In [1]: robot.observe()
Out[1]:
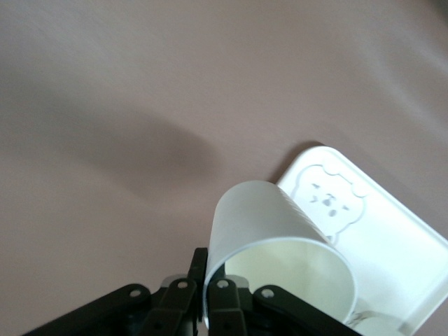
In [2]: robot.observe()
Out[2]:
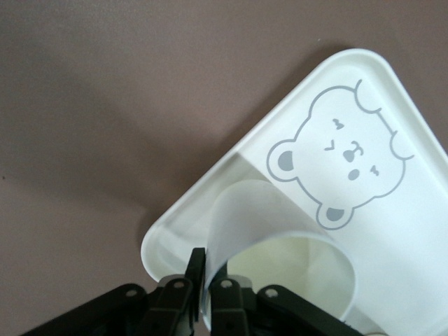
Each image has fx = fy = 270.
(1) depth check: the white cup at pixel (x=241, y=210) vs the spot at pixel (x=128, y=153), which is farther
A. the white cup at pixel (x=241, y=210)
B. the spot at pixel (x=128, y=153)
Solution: B
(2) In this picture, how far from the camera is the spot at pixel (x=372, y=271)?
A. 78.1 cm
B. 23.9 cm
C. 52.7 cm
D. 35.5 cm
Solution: B
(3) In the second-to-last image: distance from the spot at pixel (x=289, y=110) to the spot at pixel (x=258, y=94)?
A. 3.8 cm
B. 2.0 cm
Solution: A
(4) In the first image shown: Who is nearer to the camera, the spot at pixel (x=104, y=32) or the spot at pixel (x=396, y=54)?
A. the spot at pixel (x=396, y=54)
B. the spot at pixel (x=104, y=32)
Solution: B
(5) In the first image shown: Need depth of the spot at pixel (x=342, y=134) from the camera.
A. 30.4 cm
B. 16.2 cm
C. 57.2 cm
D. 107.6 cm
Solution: A
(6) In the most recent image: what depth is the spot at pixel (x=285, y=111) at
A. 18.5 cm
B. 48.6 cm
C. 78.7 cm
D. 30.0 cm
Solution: A
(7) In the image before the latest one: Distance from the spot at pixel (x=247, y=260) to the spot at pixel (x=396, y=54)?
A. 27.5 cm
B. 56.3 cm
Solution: A
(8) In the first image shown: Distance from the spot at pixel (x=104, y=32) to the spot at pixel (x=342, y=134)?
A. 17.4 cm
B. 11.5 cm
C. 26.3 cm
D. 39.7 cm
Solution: C
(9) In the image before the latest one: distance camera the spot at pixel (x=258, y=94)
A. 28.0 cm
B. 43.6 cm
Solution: A
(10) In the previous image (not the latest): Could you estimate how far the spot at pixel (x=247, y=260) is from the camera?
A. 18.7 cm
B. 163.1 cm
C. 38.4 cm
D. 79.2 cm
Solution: A
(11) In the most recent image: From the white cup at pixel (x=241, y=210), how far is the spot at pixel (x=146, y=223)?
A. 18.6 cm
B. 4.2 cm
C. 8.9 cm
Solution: C
